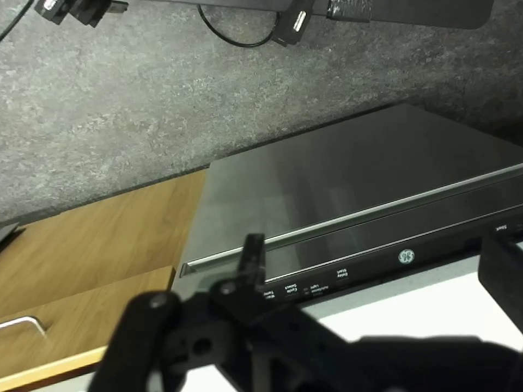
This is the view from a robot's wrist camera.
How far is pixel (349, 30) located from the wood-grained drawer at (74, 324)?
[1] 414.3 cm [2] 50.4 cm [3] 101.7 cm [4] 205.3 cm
3
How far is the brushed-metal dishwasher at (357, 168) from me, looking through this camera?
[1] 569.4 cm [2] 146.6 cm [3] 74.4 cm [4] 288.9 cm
3
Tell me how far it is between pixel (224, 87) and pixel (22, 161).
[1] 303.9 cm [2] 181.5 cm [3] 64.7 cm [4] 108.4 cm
3
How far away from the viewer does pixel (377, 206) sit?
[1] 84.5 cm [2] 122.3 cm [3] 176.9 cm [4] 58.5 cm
4
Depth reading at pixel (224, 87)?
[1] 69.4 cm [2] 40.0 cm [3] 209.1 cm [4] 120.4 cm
4
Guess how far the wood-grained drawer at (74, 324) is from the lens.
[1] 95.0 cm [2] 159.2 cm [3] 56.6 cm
3
